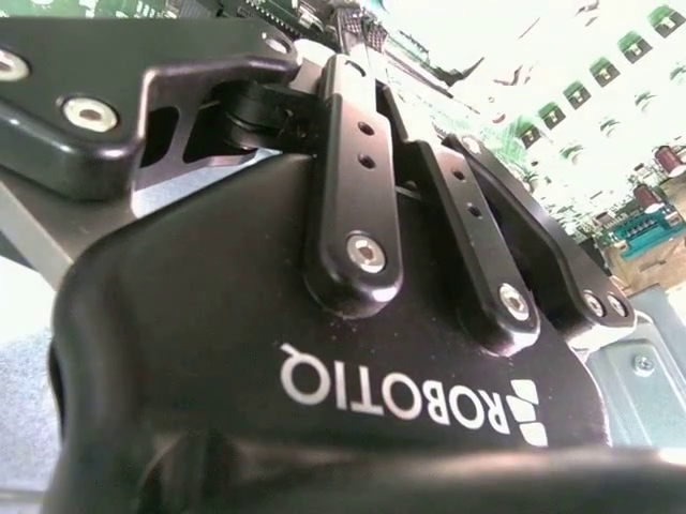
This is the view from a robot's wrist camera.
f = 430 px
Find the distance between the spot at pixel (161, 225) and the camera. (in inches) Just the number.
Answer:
2.7
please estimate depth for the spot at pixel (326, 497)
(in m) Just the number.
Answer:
0.051
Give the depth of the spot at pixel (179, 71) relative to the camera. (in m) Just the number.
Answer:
0.093
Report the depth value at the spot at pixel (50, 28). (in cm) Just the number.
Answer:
8.1
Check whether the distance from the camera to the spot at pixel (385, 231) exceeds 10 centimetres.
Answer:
No
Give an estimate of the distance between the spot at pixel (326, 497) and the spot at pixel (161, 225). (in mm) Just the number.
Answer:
47
